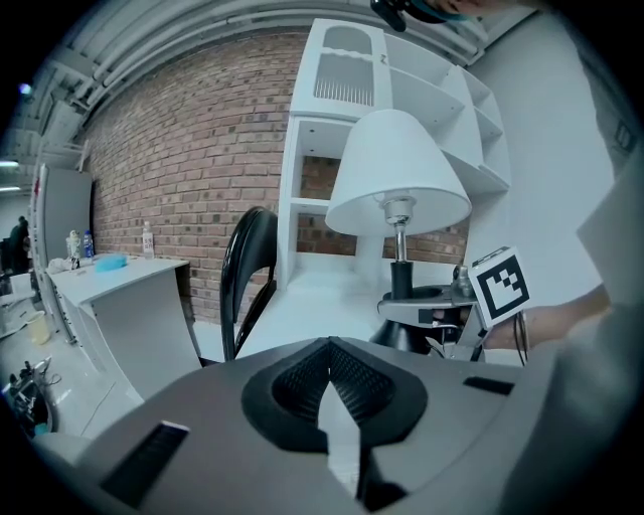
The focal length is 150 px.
In terms of depth, which comes first from the camera: the point at x=368, y=246 or the point at x=407, y=338?
Answer: The point at x=407, y=338.
Tell me the distance between the camera and the point at x=357, y=276. Answer in inches.
Answer: About 22.9 in.
What's the length of the vector from the point at x=315, y=169 to the point at x=265, y=176 (inches)?
Answer: About 9.1 in.
what depth is the point at x=265, y=176 at
Answer in inches.
Answer: About 24.3 in.
Distance of the point at x=245, y=360 from the lens (inches)?
Answer: About 2.8 in.
Give me the difference in range between the point at x=315, y=169 and the point at x=310, y=209, the first being farther. Answer in inches.
Answer: About 5.3 in.
